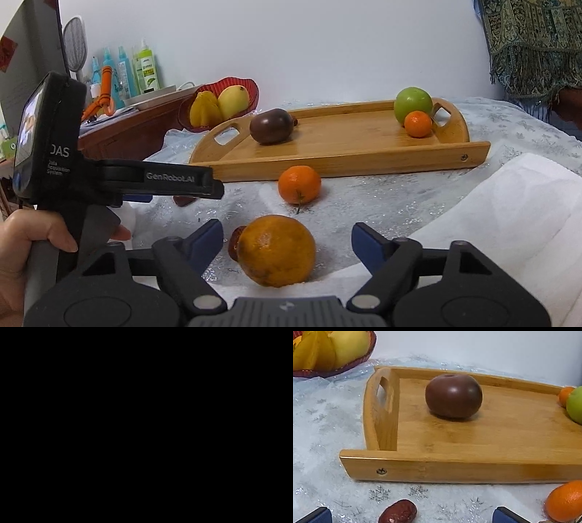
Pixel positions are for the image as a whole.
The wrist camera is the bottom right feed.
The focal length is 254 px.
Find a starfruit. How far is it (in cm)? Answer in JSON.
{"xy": [312, 351], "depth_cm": 37.6}
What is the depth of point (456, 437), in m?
0.257
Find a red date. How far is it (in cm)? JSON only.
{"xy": [397, 517], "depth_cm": 15.8}
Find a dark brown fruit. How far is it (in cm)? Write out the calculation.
Position in the image: (453, 396)
Opposite edges: (425, 397), (482, 397)
Apparent size = 482 - 425 = 57 px
Actual size: about 6.5 cm
Distance = focal length * actual size / apparent size = 254 * 6.5 / 57 = 29.0 cm
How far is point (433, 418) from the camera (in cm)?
28.7
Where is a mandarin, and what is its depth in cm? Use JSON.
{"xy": [569, 500], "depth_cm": 16.4}
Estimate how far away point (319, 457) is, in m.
0.228
